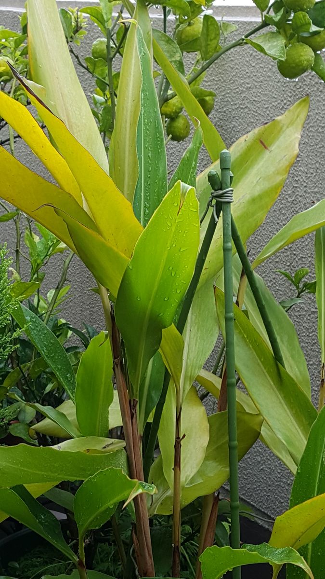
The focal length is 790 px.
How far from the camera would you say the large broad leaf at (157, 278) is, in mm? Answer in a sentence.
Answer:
The distance from the camera to the large broad leaf at (157, 278) is 914 mm.
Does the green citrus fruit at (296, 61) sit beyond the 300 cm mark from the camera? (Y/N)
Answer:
N
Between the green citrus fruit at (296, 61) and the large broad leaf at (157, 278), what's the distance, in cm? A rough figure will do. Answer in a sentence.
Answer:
Going straight from the green citrus fruit at (296, 61) to the large broad leaf at (157, 278) covers 58 cm.
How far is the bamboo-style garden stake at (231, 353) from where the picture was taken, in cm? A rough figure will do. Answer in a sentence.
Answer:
The distance from the camera to the bamboo-style garden stake at (231, 353) is 99 cm.
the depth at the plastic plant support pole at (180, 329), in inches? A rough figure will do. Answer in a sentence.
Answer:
The plastic plant support pole at (180, 329) lies at roughly 43 in from the camera.
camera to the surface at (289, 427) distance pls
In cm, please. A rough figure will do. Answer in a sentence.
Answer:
The distance between the lens and the surface at (289, 427) is 113 cm.
